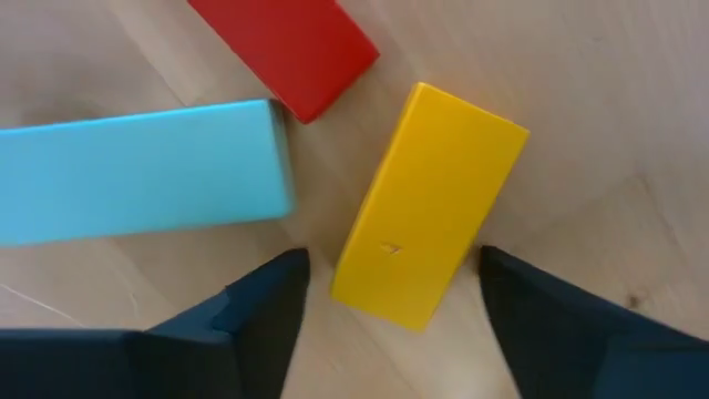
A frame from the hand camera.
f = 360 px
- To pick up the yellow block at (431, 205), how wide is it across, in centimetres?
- 3.2 cm
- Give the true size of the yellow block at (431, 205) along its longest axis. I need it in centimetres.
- 6.3 cm
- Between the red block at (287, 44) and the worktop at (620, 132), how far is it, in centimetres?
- 9.6 cm
